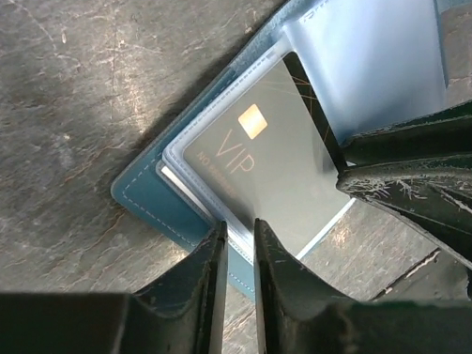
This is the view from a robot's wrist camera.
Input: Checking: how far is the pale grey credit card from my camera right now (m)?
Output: 0.139
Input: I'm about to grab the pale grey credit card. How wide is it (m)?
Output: 0.052
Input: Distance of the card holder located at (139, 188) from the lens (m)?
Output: 0.122
